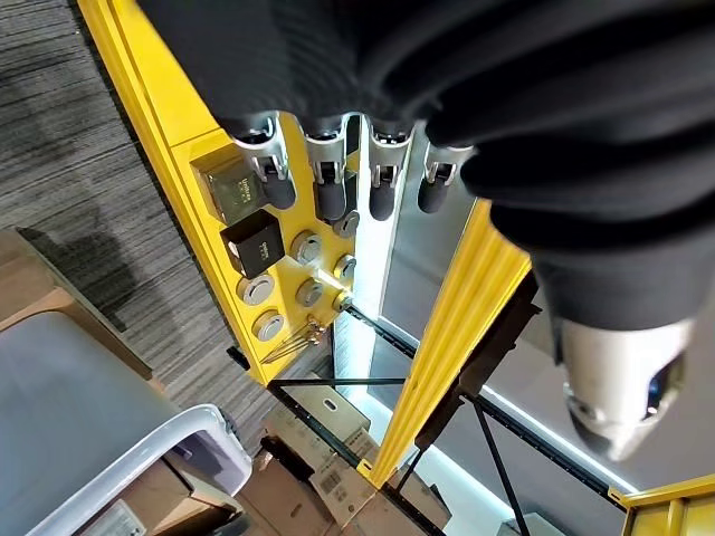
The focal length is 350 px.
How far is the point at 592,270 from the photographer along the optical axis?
0.06 metres

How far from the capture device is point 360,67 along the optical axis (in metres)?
0.07

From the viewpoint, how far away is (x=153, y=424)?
1.401 feet

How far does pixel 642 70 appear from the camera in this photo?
4.0 cm

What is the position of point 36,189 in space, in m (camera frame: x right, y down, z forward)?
(-0.555, -0.167, 0.590)

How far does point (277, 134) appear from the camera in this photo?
0.13 metres

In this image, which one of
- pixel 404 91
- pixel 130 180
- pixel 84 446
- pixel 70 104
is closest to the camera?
pixel 404 91

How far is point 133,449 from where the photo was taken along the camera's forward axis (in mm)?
396

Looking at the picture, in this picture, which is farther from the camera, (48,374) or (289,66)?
(48,374)

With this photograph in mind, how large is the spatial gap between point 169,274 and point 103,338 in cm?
38.5

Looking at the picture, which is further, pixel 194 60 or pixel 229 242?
pixel 229 242

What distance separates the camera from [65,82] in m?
0.55

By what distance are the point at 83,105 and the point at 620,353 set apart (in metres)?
0.80

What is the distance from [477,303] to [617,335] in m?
0.23

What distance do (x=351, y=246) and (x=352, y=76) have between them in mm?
1023

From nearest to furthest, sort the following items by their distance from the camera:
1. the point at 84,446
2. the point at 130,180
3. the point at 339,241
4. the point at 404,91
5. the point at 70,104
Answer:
the point at 404,91, the point at 84,446, the point at 70,104, the point at 130,180, the point at 339,241

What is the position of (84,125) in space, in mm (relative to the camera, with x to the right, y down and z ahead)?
(-479, -278, 598)

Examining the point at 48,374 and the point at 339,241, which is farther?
the point at 339,241

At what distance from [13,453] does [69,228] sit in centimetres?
42.6

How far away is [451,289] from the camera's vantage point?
0.30 m

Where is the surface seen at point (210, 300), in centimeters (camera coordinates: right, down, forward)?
(-46.2, 3.8, 104.8)

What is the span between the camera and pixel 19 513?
1.204 feet

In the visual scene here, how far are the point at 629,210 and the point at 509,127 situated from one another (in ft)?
0.07
